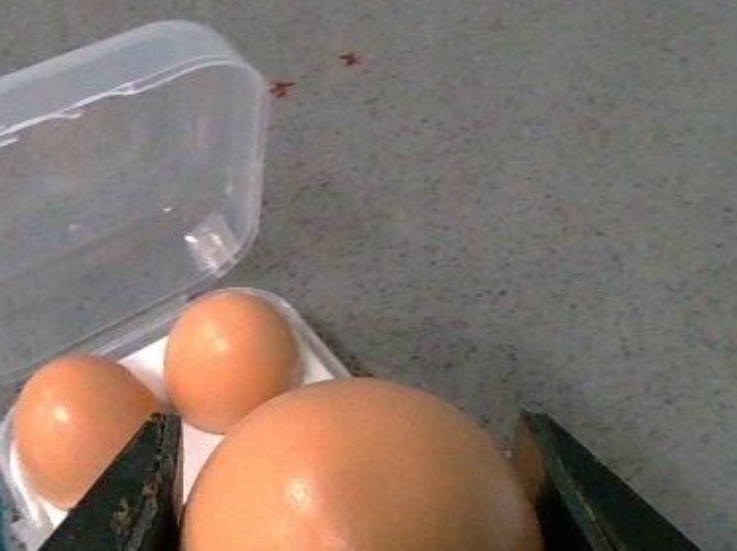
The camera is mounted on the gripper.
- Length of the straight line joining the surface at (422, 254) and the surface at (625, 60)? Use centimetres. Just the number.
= 19.0
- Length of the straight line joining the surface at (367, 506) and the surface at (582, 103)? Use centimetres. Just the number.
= 36.5
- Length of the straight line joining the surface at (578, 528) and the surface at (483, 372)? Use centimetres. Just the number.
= 20.9
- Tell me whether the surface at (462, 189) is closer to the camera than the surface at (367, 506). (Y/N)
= N.
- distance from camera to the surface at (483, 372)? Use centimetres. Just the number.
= 28.9
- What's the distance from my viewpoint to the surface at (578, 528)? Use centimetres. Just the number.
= 8.1
